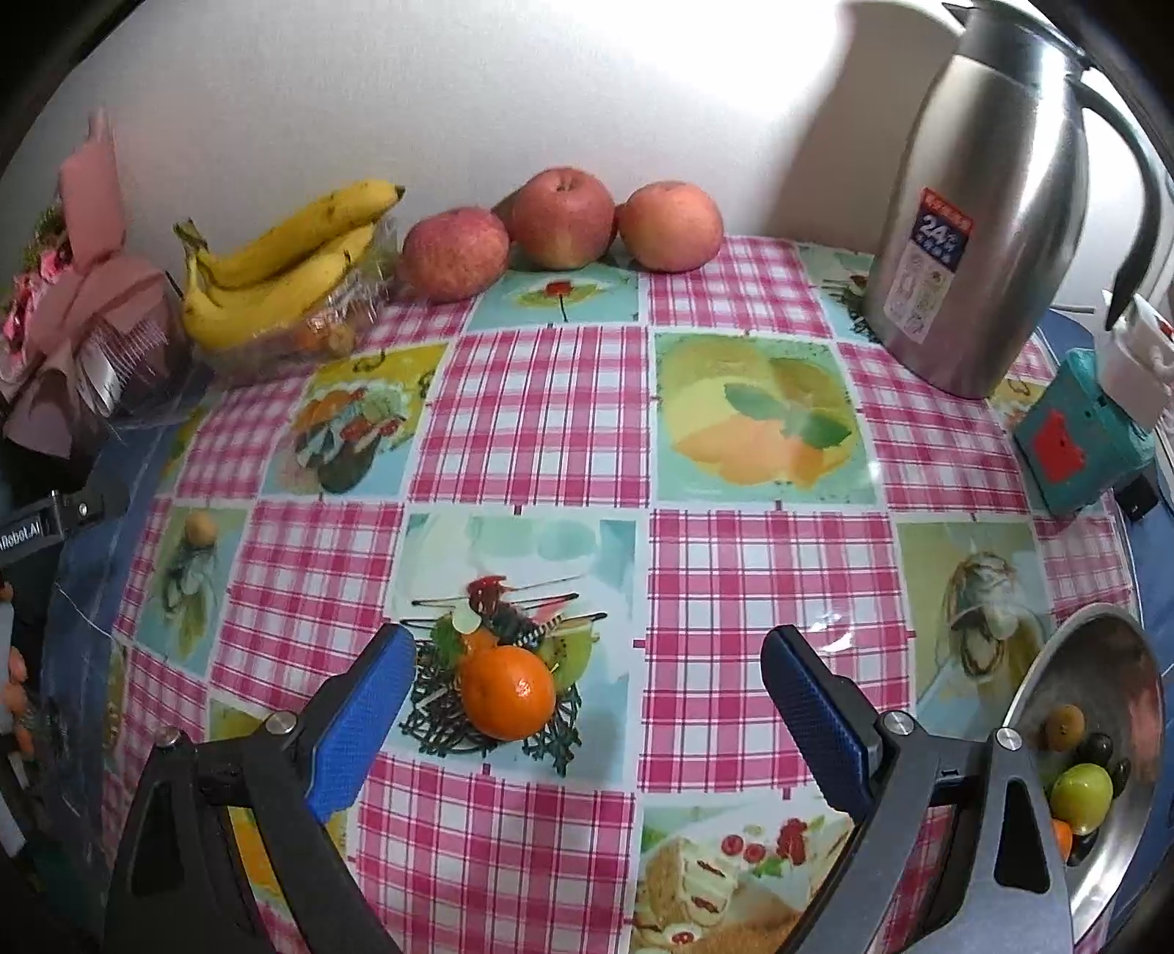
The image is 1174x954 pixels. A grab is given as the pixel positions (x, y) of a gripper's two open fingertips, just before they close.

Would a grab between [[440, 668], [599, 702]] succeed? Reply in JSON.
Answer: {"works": true}

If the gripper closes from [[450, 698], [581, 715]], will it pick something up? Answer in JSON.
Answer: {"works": true}

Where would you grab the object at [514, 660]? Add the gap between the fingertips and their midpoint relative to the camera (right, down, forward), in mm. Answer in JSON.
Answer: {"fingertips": [[503, 764], [525, 627]], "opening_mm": 58, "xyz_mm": [-28, 76, 166]}

